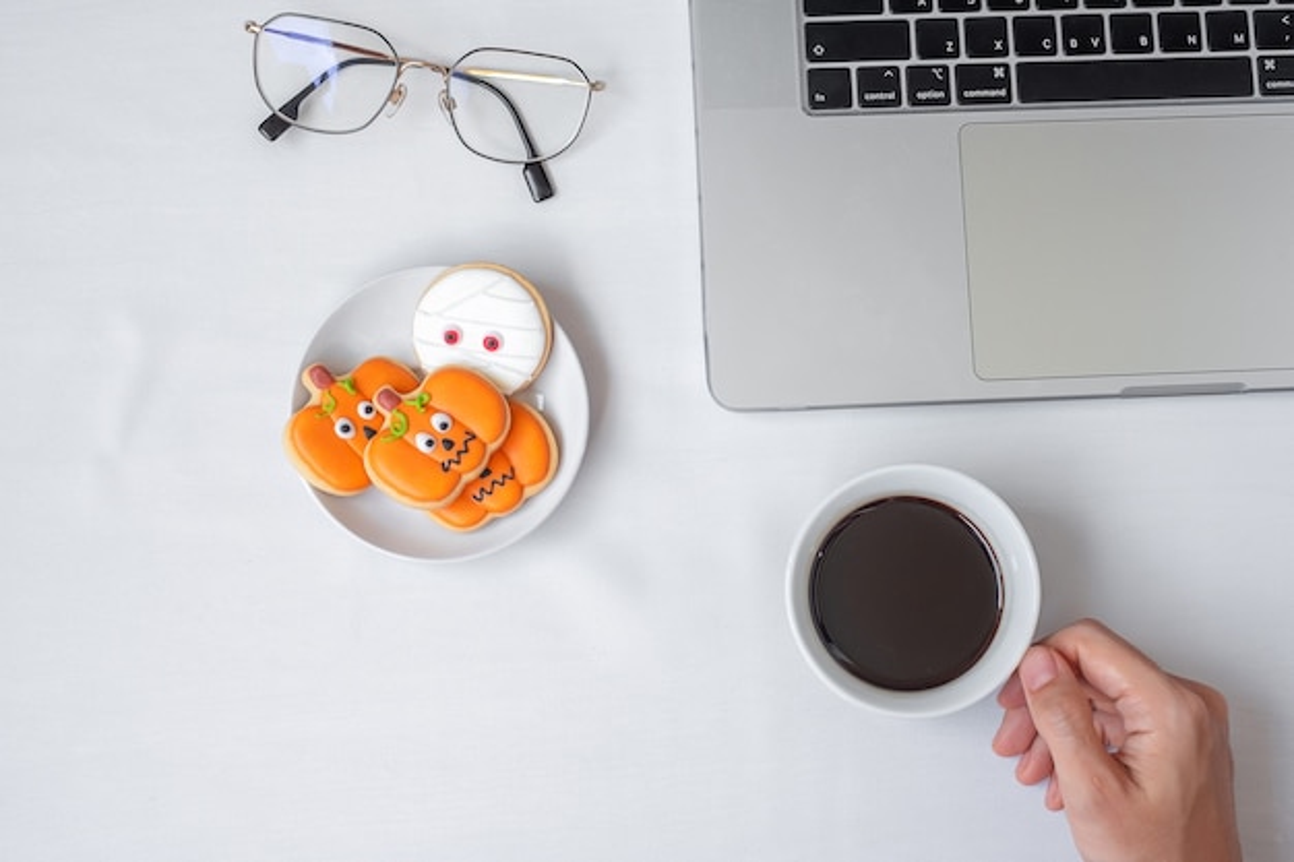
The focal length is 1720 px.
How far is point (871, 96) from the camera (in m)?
0.661
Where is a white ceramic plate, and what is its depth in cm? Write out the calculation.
Pixel: (395, 342)
Opposite edges: (344, 302), (528, 532)
Apparent span = √((528 - 344)² + (532 - 302)²) = 295 px
Actual span ≈ 11.3 cm
Depth = focal length × actual span / apparent span = 1720 × 11.3 / 295 = 65.9 cm
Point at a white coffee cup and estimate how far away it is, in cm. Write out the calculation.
Pixel: (995, 542)
Opposite edges: (815, 511), (1022, 656)
Apparent span = √((1022 - 815)² + (656 - 511)²) = 253 px
Actual span ≈ 9.3 cm
Depth = focal length × actual span / apparent span = 1720 × 9.3 / 253 = 63.2 cm
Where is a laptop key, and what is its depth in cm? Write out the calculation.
Pixel: (1133, 79)
Opposite edges: (1015, 81), (1251, 77)
Apparent span = √((1251 - 1015)² + (81 - 77)²) = 236 px
Actual span ≈ 9.1 cm
Depth = focal length × actual span / apparent span = 1720 × 9.1 / 236 = 66.3 cm
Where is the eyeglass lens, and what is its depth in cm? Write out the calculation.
Pixel: (517, 104)
Opposite edges: (449, 98), (588, 108)
Apparent span = √((588 - 449)² + (108 - 98)²) = 139 px
Actual span ≈ 5.6 cm
Depth = focal length × actual span / apparent span = 1720 × 5.6 / 139 = 69.3 cm
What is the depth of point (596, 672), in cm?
67.2
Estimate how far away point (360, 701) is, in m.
0.671
